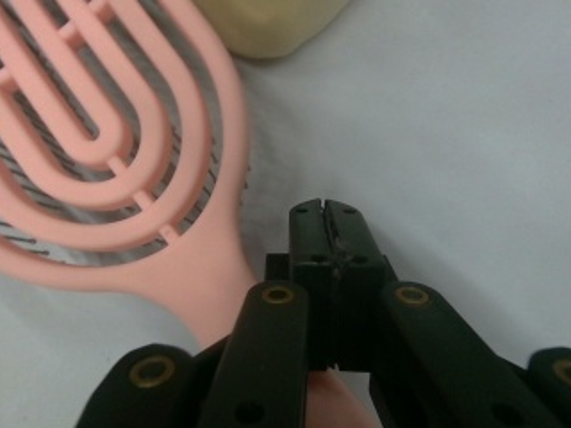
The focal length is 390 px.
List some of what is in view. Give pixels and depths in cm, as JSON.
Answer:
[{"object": "pink vented hairbrush", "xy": [74, 134], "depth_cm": 8.6}, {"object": "cream square cup", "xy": [272, 22], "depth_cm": 10.9}]

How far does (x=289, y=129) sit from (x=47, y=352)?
9.5 centimetres

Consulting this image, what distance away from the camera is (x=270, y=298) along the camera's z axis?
0.07 meters

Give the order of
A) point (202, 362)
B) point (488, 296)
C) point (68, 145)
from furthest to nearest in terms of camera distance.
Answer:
1. point (488, 296)
2. point (68, 145)
3. point (202, 362)

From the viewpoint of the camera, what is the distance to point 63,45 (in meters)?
0.09

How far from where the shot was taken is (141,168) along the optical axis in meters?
0.09

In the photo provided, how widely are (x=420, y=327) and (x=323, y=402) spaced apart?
0.03 m

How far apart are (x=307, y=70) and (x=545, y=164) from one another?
0.285 feet

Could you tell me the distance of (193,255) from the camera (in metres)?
0.08

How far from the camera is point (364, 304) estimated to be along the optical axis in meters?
0.07

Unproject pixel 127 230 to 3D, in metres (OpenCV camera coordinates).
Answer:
(-0.035, 0.004, 0.085)

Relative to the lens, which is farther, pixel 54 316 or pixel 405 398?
pixel 54 316

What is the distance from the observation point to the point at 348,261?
0.07 metres

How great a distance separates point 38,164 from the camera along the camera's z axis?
0.08 meters

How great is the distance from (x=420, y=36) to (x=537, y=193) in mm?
68

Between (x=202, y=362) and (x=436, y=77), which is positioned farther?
(x=436, y=77)

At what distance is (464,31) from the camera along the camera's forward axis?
14.3 cm

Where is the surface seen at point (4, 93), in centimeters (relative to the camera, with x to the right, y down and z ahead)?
(-6.5, -2.8, 8.8)
